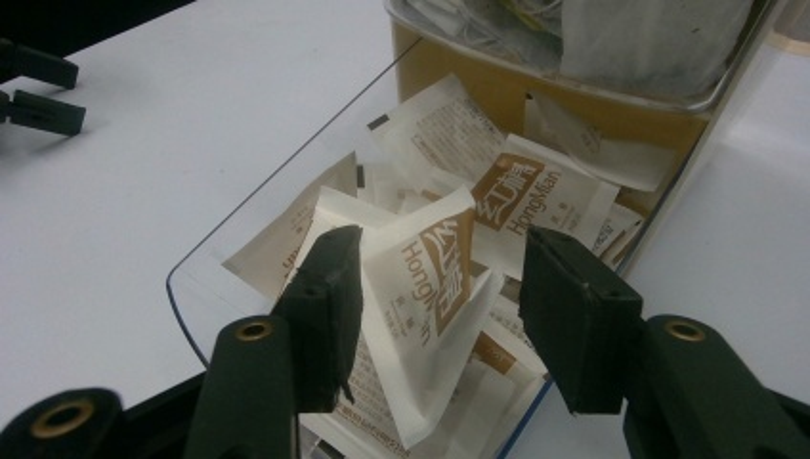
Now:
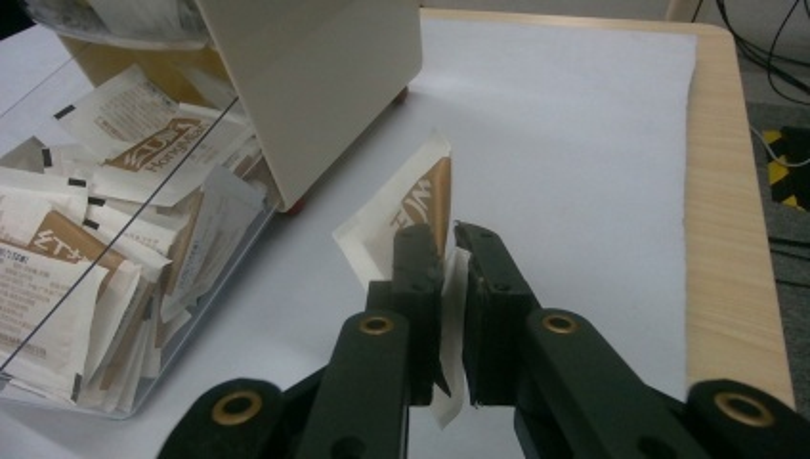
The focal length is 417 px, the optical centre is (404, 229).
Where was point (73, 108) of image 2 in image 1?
[387, 118]
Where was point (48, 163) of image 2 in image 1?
[361, 183]
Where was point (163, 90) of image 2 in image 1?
[485, 112]
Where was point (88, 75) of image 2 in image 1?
[400, 78]
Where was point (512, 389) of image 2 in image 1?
on the gripper
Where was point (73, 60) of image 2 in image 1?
[398, 60]
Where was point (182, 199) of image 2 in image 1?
hidden
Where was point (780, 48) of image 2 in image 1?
out of view
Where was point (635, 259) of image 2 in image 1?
out of view
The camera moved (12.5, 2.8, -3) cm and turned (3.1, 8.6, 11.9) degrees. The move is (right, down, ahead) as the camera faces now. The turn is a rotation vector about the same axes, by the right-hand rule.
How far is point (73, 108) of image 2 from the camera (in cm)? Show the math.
Same point in image 1: (387, 118)
Lens distortion: small
Corrected for the turn = (387, 118) rotated by (-3.1, -8.6, -11.9) degrees = (304, 152)
Parallax in x = 304 - 73 = 231 px
Pixels from centre = 304 - 404 = -100 px
Depth = (focal length * move right - pixels from centre * move ahead) / parallax = (417 * 12.5 - (-100) * (-3)) / 231 = (5212.5 - 300) / 231 = 4912.5 / 231 = 21.3 cm
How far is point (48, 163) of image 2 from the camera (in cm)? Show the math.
Same point in image 1: (361, 183)
Lens distortion: small
Corrected for the turn = (361, 183) rotated by (-3.1, -8.6, -11.9) degrees = (290, 221)
Parallax in x = 290 - 48 = 242 px
Pixels from centre = 290 - 404 = -114 px
Depth = (focal length * move right - pixels from centre * move ahead) / parallax = (417 * 12.5 - (-114) * (-3)) / 242 = (5212.5 - 342) / 242 = 4870.5 / 242 = 20.1 cm
